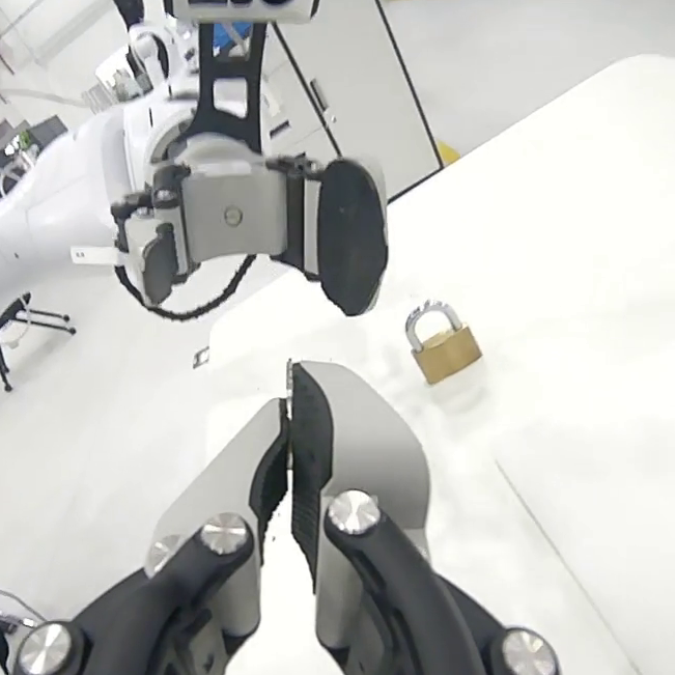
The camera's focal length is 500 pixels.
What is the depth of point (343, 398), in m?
0.10
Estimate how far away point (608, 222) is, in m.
0.38
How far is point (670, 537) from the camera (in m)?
0.22
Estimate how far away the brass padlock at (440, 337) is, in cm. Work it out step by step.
Real size ≈ 4.0 cm
Edges: (412, 352), (464, 325)
Size in the image = √((464 - 412)² + (352 - 325)²) = 59 px
Depth = focal length · real size / size in the image = 500 · 4.0 / 59 = 33.9 cm
